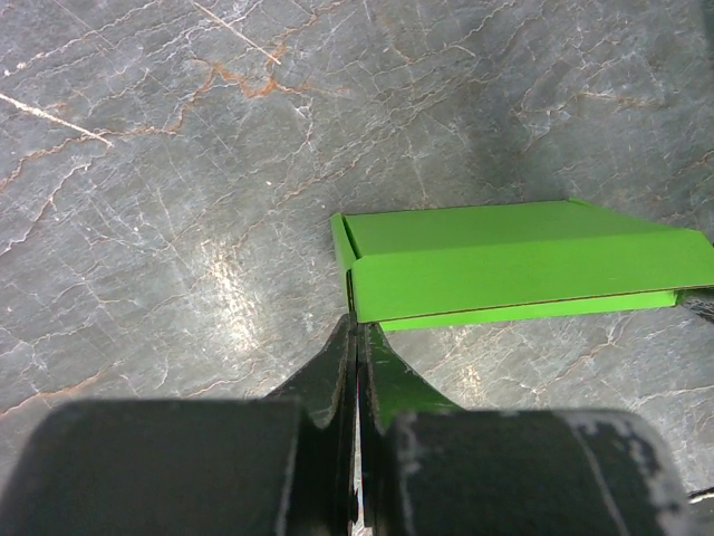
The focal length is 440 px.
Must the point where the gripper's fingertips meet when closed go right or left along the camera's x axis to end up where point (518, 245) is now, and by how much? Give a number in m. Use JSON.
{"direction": "right", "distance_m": 0.054}

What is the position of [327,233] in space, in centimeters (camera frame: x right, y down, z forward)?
(-1.9, -1.8, 22.4)

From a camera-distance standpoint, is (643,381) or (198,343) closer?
(198,343)

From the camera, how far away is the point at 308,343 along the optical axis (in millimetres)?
231

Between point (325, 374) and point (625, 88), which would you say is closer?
point (325, 374)

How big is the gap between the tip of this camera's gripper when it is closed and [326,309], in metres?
0.082

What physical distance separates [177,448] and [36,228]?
231 millimetres

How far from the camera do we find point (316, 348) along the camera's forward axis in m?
0.232

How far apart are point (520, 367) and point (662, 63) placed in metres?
0.179

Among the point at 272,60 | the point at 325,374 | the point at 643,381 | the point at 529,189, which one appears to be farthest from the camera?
the point at 643,381

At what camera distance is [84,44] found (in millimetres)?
199

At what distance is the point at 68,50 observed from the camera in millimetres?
199

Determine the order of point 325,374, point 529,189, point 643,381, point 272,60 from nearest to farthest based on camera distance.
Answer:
point 325,374, point 272,60, point 529,189, point 643,381

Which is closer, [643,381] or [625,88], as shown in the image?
[625,88]

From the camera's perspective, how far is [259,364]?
0.230 metres

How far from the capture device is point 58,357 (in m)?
0.219

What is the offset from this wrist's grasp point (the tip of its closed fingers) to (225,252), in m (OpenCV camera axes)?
(-0.067, -0.028, 0.071)

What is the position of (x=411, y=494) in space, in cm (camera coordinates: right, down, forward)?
(0.3, 1.6, 3.1)

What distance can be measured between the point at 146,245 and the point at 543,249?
18.2cm

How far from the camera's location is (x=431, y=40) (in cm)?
21.5

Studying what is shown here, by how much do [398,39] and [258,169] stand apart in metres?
0.094

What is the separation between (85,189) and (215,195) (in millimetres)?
62

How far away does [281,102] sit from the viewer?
0.212m

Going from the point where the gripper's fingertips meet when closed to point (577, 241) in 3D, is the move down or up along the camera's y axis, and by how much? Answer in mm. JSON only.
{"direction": "up", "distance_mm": 29}

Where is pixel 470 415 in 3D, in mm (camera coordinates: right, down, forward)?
(8, 11, 33)

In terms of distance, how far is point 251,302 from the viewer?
8.86 inches

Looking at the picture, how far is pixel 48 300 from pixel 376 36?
20.8 cm
